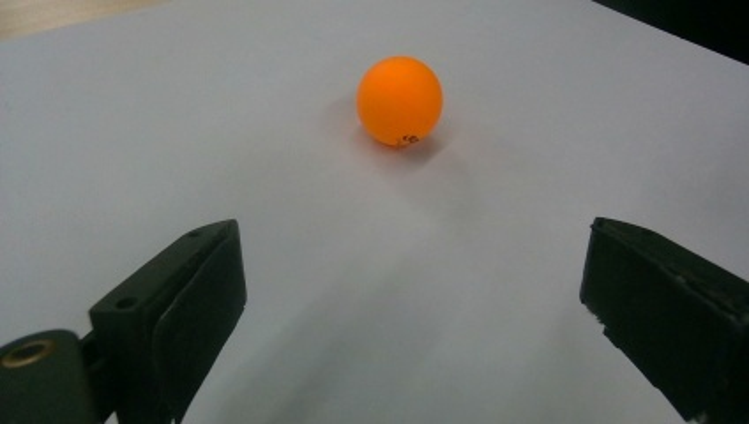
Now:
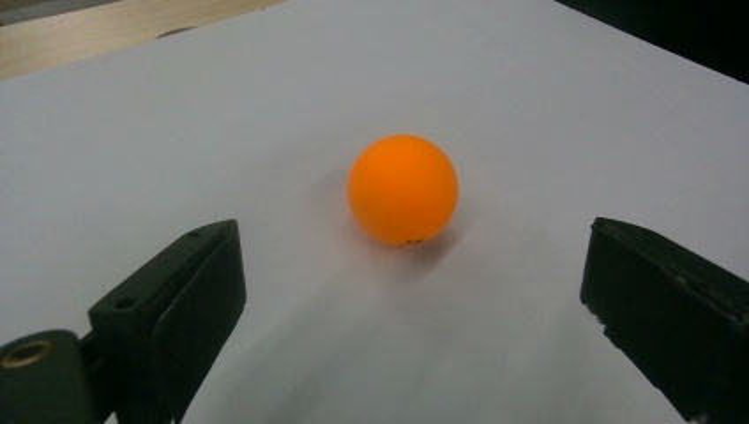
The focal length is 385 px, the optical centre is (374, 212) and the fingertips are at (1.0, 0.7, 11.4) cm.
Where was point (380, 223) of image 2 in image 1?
[383, 123]
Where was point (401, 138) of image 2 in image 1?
[399, 58]
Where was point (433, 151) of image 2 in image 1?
[424, 67]
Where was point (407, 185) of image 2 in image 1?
[403, 89]
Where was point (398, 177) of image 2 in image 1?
[397, 84]
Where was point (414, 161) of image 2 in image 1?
[409, 73]
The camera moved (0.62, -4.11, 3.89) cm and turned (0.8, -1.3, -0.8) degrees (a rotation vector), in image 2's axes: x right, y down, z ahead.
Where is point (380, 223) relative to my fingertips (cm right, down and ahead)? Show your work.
Match in image 1: (383, 123)
Lens distortion: small
With the camera's turn undone = (383, 123) rotated by (-0.8, 1.3, 0.8) degrees = (393, 129)
Disparity in y = 129 − 223 = -94 px
Pixels from centre = 129 − 212 = -83 px
Depth = (focal length × move down − pixels from centre × move ahead) / disparity = (385 × (-4.11) − (-83) × 3.89) / (-94) = (-1582.35 − (-322.87)) / (-94) = -1259.48 / (-94) = 13.4 cm
Right of the camera = (x − centre x) × depth / focal length = (380 − 374) × 13.4 / 385 = 0.2 cm
Down from the camera = (y − centre y) × depth / focal length = (223 − 212) × 13.4 / 385 = 0.4 cm
Offset = (right, down, depth) − fingertips = (0.2, 0.4, 13.4) − (1.0, 0.7, 11.4) = (-0.8, -0.3, 2.0) cm
Between the fingers? no
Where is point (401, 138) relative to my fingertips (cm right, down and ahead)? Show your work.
Match in image 1: (399, 58)
Lens distortion: small
With the camera's turn undone = (399, 58) rotated by (-0.8, 1.3, 0.8) degrees = (410, 64)
Disparity in y = 64 − 138 = -74 px
Pixels from centre = 64 − 212 = -148 px
Depth = (focal length × move down − pixels from centre × move ahead) / disparity = (385 × (-4.11) − (-148) × 3.89) / (-74) = (-1582.35 − (-575.72)) / (-74) = -1006.63 / (-74) = 13.6 cm
Right of the camera = (x − centre x) × depth / focal length = (401 − 374) × 13.6 / 385 = 1.0 cm
Down from the camera = (y − centre y) × depth / focal length = (138 − 212) × 13.6 / 385 = -2.6 cm
Offset = (right, down, depth) − fingertips = (1.0, -2.6, 13.6) − (1.0, 0.7, 11.4) = (0.0, -3.3, 2.2) cm
Between the fingers? no
